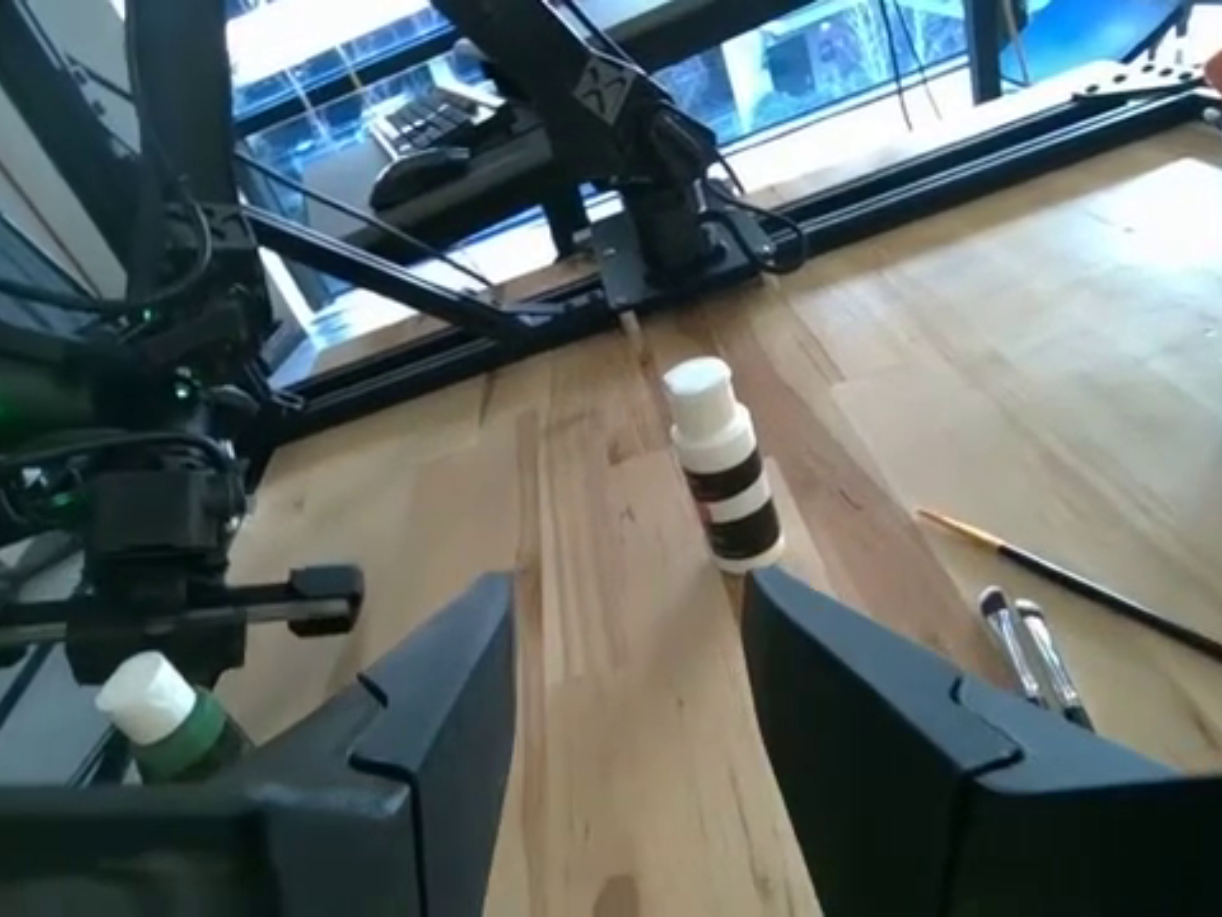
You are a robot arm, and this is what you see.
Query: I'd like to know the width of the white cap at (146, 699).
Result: Somewhere near 3.0 cm.
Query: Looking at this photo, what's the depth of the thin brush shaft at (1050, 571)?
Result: 31.6 cm from the camera.
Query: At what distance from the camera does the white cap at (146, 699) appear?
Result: Depth: 29.5 cm.
